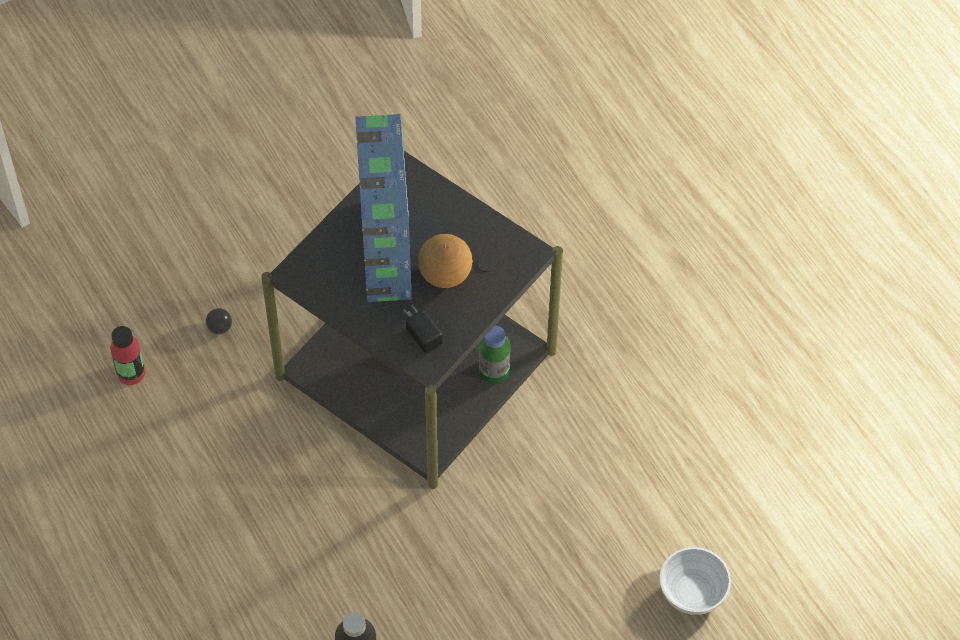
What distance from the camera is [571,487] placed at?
3359 mm

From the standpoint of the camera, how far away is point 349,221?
3.26 metres

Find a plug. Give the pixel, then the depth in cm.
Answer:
(423, 330), 313.5 cm

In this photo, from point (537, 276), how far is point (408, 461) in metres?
0.35

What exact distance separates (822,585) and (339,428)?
734 millimetres

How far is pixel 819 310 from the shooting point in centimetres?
351.7

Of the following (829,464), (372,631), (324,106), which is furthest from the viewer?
(324,106)

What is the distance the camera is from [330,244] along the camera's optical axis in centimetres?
324.3

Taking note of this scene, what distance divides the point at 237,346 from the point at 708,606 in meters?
0.81

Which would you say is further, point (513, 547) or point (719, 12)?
point (719, 12)

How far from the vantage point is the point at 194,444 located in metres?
3.39

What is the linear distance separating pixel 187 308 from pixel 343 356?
25.8 centimetres

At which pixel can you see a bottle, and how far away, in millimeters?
[127, 356], 3376 millimeters

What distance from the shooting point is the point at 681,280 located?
3.54 meters

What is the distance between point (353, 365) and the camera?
3443 millimetres

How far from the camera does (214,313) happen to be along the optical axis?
346.3cm

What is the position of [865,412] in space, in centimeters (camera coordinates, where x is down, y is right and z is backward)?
(13.7, 56.9, -342.6)

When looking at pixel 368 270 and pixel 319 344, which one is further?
pixel 319 344

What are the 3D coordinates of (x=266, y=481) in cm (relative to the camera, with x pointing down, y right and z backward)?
(23.4, -30.9, -336.1)
